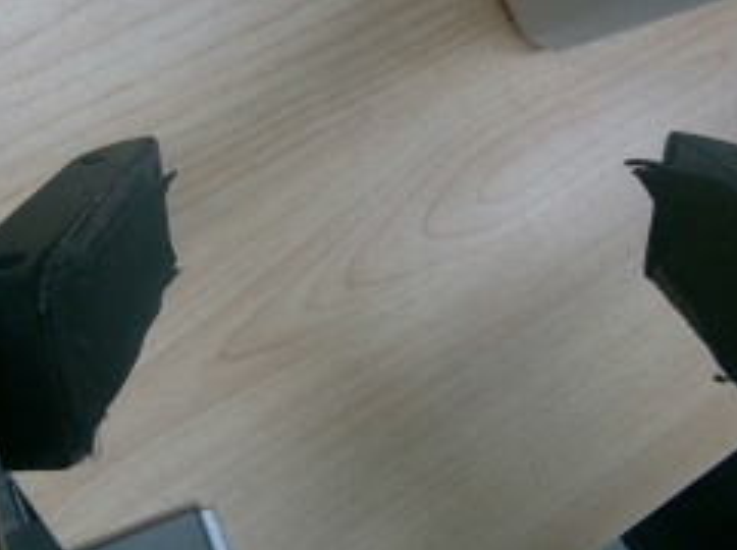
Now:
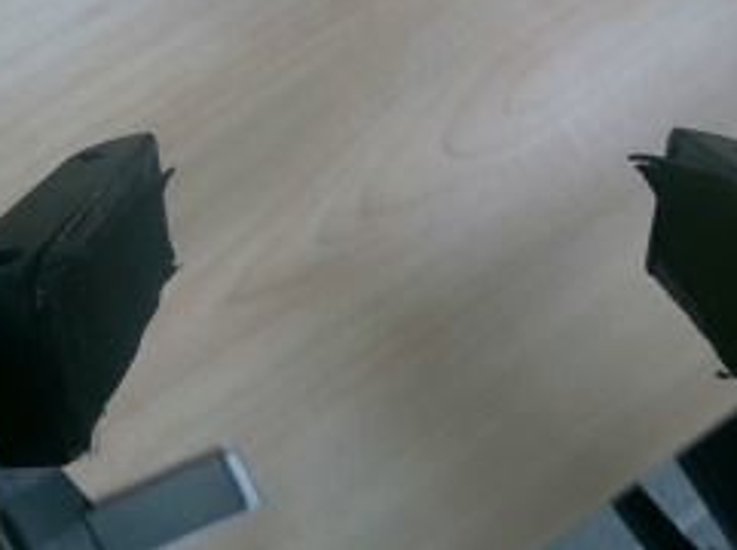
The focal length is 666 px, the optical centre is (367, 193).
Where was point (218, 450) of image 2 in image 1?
[194, 506]
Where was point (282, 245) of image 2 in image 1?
[272, 310]
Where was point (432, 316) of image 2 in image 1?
[405, 385]
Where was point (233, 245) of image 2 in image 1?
[227, 307]
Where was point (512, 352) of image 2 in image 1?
[477, 424]
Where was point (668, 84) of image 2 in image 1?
[623, 185]
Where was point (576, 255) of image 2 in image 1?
[539, 334]
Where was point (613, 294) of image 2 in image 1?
[571, 374]
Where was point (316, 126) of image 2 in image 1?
[311, 203]
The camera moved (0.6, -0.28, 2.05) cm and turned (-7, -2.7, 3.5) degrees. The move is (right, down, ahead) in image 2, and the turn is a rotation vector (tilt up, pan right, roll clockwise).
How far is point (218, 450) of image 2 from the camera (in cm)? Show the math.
In image 1: (194, 506)
Lens distortion: small
With the camera's turn undone = (194, 506) rotated by (7, 2.7, -3.5) degrees = (250, 417)
Parallax in y = 417 - 450 = -33 px
Pixels from centre = 417 - 193 = 224 px
Depth = (focal length · move down - pixels from centre · move ahead) / parallax = (666 · (-0.28) - 224 · 2.05) / (-33) = (-186.48 - 459.2) / (-33) = -645.68 / (-33) = 19.6 cm
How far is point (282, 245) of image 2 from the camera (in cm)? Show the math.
In image 1: (272, 310)
Lens distortion: small
With the camera's turn undone = (272, 310) rotated by (7, 2.7, -3.5) degrees = (310, 232)
Parallax in x = 310 - 282 = 28 px
Pixels from centre = 310 - 367 = -57 px
Depth = (focal length · move right - pixels from centre · move ahead) / parallax = (666 · 0.6 - (-57) · 2.05) / 28 = (399.6 - (-116.85)) / 28 = 516.45 / 28 = 18.4 cm
